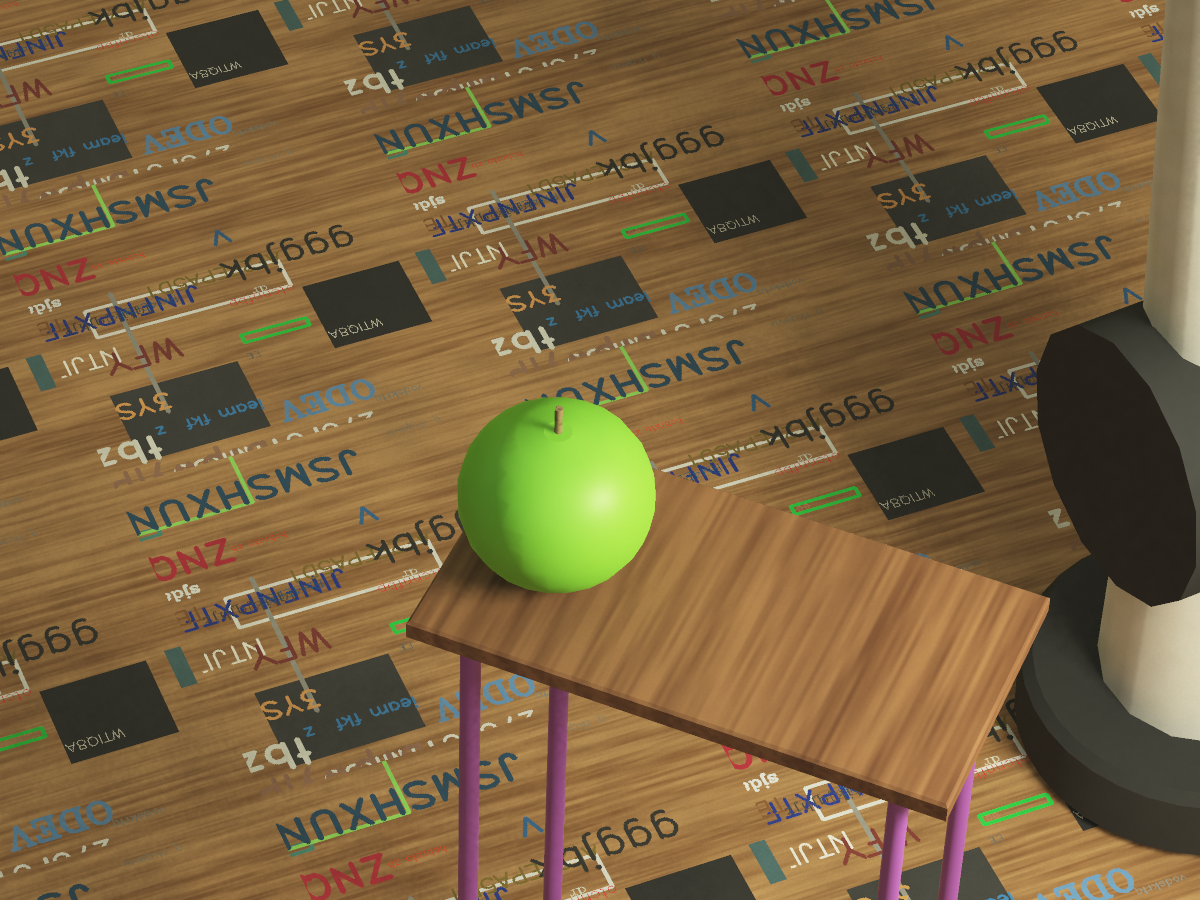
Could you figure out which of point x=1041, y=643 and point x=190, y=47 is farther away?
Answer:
point x=190, y=47
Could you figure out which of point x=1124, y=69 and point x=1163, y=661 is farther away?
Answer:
point x=1124, y=69
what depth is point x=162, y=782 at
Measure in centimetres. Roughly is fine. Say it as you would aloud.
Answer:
one hundred seventy-six centimetres
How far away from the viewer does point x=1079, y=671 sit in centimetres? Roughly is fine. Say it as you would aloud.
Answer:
one hundred seventy-six centimetres
